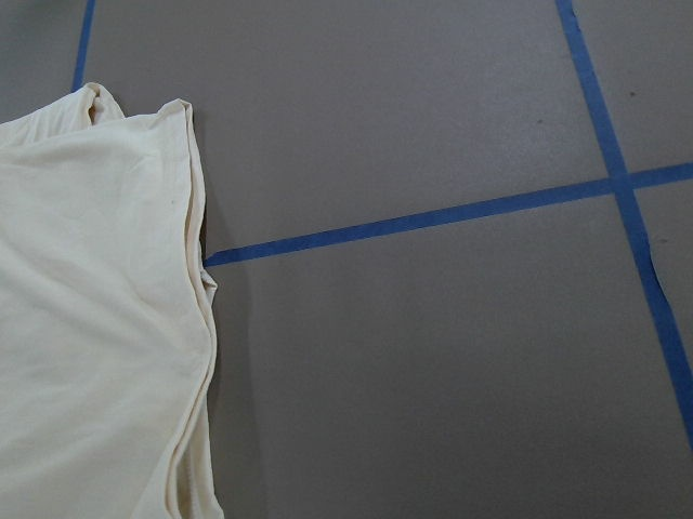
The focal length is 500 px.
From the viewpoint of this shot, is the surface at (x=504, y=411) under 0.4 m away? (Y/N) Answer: Y
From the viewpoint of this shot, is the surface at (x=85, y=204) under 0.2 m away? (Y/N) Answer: N
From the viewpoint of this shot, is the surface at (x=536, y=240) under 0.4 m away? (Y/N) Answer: Y
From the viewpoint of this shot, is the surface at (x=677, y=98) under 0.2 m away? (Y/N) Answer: N
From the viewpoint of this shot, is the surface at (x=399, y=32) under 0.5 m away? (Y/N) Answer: Y
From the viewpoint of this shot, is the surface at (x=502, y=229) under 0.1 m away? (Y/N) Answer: N
